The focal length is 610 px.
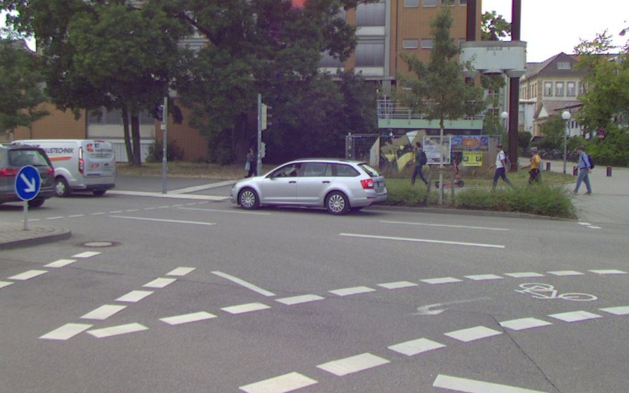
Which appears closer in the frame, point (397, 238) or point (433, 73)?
point (397, 238)

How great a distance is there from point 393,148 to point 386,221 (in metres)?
14.9

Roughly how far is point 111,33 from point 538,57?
876 inches

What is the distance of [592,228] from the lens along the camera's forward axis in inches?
565

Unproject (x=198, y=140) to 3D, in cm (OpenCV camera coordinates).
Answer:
(-864, -399, 4460)

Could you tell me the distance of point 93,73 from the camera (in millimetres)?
26778

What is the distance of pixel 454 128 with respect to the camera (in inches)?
1117

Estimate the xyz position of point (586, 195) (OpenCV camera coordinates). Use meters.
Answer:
(9.10, -0.07, 21.13)

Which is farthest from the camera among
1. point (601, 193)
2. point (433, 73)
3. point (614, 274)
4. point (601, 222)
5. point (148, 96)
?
point (148, 96)

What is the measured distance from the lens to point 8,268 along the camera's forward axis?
7633mm

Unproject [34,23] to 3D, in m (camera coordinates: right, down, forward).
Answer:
(-13.95, -8.25, 29.05)

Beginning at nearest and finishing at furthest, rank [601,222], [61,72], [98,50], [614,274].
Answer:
[614,274] < [601,222] < [98,50] < [61,72]

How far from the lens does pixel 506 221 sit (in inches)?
596

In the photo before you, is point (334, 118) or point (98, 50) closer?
point (98, 50)

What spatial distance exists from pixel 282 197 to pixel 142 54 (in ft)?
44.5

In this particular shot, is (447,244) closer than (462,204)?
Yes

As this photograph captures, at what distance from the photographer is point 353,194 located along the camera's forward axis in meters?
16.2

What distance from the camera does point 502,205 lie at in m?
17.6

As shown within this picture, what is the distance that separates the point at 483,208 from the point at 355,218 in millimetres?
4356

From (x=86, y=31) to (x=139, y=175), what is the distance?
276 inches

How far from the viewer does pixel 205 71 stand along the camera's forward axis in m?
28.6

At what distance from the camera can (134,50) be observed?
26496mm

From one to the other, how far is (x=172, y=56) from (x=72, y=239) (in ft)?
62.6
